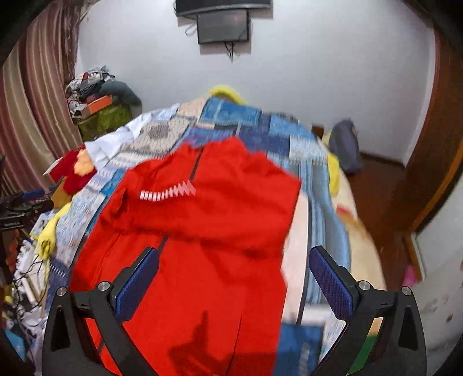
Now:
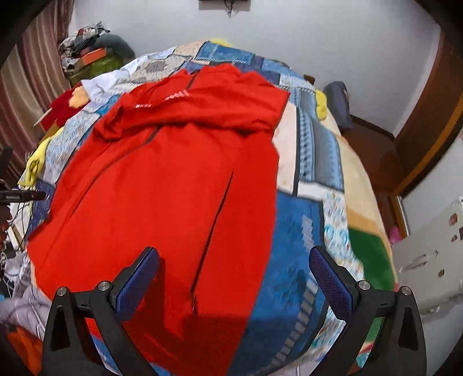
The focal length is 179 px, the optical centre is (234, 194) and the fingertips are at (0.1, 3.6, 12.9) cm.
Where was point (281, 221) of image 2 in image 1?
[284, 352]
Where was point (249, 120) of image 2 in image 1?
[258, 243]
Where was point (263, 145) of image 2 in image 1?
[272, 276]
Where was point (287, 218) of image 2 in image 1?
[288, 349]
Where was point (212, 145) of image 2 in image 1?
[221, 278]
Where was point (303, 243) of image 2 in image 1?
[299, 368]
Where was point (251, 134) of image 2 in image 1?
[259, 256]
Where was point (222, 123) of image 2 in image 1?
[231, 243]
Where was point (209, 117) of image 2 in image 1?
[217, 236]
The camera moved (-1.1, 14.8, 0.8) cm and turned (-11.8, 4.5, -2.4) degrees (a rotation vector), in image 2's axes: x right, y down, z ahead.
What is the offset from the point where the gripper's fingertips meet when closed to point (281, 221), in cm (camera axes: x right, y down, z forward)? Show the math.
Same point in image 1: (284, 352)
Lens distortion: too large to triangulate
Depth: about 19.6 cm
Right of the camera: about 5.4 cm
Down from the camera: about 3.0 cm
Offset = (right, down, depth) - fingertips = (5.4, 3.0, 19.6) - (0.1, 3.6, 12.9) = (5.3, -0.6, 6.7) cm
Is that point where the fingertips would close? no
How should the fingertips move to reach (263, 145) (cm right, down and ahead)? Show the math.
Same point in image 1: (272, 276)
Lens distortion: too large to triangulate
Depth: about 26.5 cm
Right of the camera: about 4.5 cm
Down from the camera: about -7.7 cm
Offset = (right, down, depth) - fingertips = (4.5, -7.7, 26.5) - (0.1, 3.6, 12.9) = (4.4, -11.3, 13.6) cm
Is that point where the fingertips would close? no
